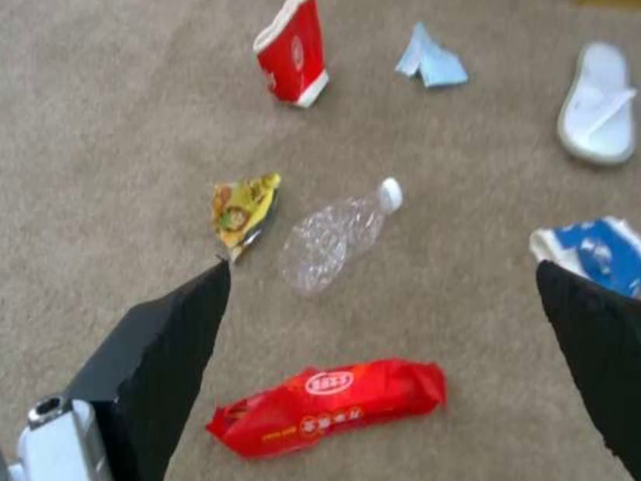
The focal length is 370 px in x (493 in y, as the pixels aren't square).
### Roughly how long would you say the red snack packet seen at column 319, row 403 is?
approximately 8.5 in

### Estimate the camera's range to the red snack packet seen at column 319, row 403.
approximately 13.6 in

